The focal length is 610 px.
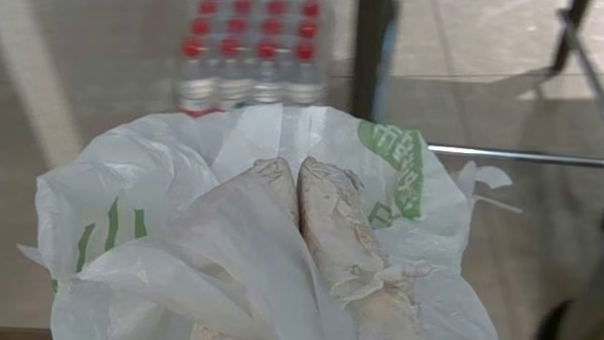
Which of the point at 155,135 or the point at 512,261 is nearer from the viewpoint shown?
the point at 155,135

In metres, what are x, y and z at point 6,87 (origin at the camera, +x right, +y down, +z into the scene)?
(-0.638, -0.177, 1.262)

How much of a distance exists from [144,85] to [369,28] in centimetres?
30.2

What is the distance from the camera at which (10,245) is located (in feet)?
3.079

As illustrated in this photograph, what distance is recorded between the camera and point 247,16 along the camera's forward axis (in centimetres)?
103.4

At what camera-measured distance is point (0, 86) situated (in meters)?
1.261

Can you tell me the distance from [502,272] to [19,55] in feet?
2.288

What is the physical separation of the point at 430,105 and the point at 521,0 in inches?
18.47

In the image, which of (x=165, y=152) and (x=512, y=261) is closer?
(x=165, y=152)

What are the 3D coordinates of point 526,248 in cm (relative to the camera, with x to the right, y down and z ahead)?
(32.8, 11.8, 92.4)

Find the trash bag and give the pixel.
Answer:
[239,277]

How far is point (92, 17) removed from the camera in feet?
2.075

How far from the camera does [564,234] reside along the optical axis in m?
0.944

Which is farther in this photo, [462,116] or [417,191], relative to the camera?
[462,116]

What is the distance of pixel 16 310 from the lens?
84.2 cm

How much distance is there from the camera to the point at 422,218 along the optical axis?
0.229m

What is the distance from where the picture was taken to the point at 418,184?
240 millimetres

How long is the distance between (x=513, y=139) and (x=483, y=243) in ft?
0.830
